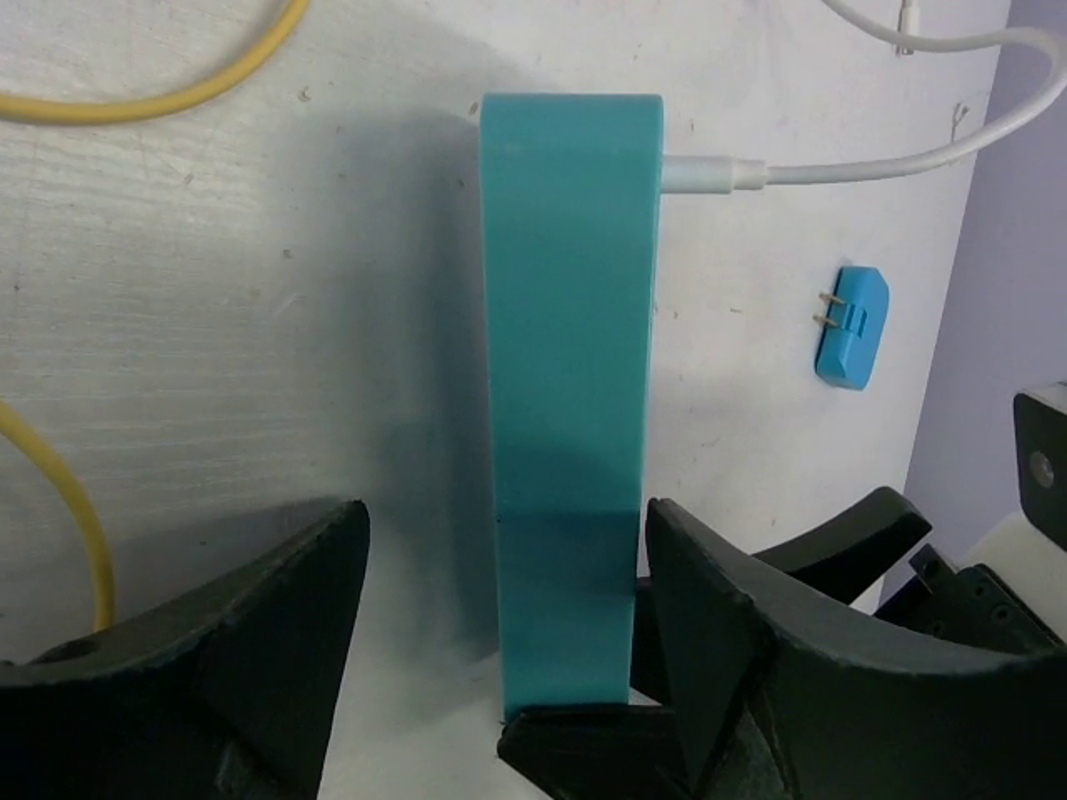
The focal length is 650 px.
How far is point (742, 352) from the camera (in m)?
0.292
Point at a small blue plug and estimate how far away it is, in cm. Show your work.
Pixel: (857, 307)
Opposite edges: (835, 386), (862, 267)
Span in pixels = sqrt((862 - 835)^2 + (386 - 267)^2) = 122 px
Physical span: about 6.6 cm
Depth = focal length * physical span / span in pixels = 650 * 6.6 / 122 = 35.2 cm
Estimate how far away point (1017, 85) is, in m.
0.571
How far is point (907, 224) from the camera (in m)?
0.438
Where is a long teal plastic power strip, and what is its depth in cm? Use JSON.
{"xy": [569, 159], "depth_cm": 11.0}
